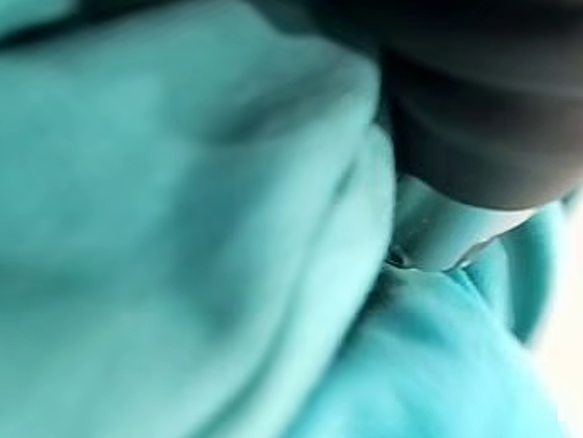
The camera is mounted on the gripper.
Q: distance between the surface at (65,420) and the surface at (561,154)? Tell me briefly.
=> That's roughly 8.9 cm.
Tell me how far into the scene the surface at (467,54) sits, measured from the camera. Tell me briefly.
=> About 8.0 cm from the camera.
What depth does the camera see the surface at (561,154) at? Tell me briefly.
=> Approximately 9.0 cm.
Let me check the distance from the surface at (480,119) to the surface at (87,389). Tell me briefly.
=> They're about 7.5 cm apart.
What's the distance from my viewpoint to the surface at (87,389)? Tell me briefly.
=> 8.1 cm from the camera.
What's the camera depth reading for the surface at (65,420)? Tell me briefly.
=> About 7.9 cm from the camera.
The surface at (193,54) is how far from the camera? Tell me briefly.
=> That's 8.1 cm.
how far away is the surface at (66,328) from the camera in this shot
Tell me briefly.
=> The surface at (66,328) sits about 8.2 cm away.
